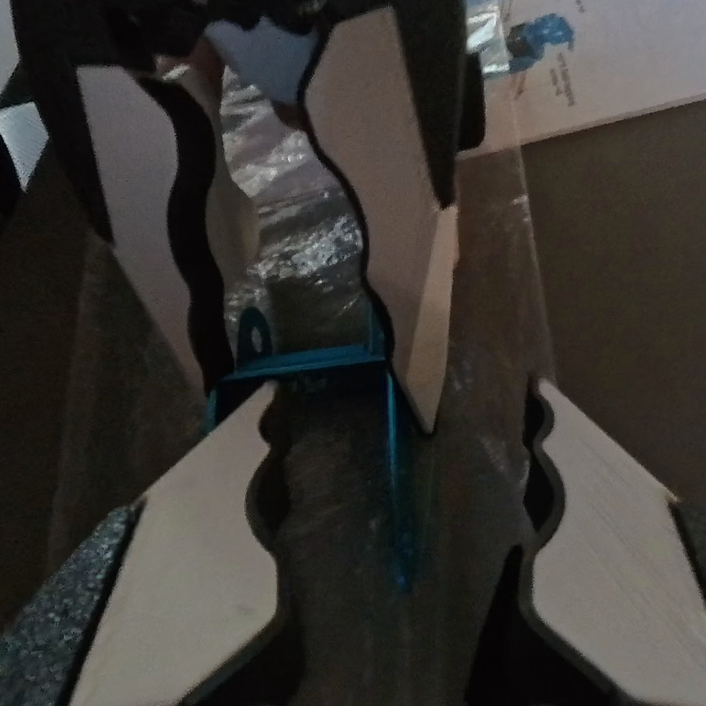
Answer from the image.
Input: In this picture, how far from the camera is pixel (316, 502) (mm)?
Output: 166 mm
Input: Is pixel (630, 96) nearer the camera than pixel (415, 333) is? Reply YES or NO.
Output: NO
Input: Guess how far pixel (689, 662) is from the lens. Give it in mm.
Output: 56 mm
Input: How far is pixel (689, 662) to pixel (630, 96) (mm)?
Output: 197 mm
Input: Which is further into the scene, pixel (481, 283) or pixel (696, 413)?
Output: Pixel (481, 283)
Input: Where along the depth axis is pixel (531, 145), counting from the camera (mm)?
Output: 199 mm
Input: Pixel (696, 413) is how far from pixel (481, 283) (mm)?
Output: 79 mm
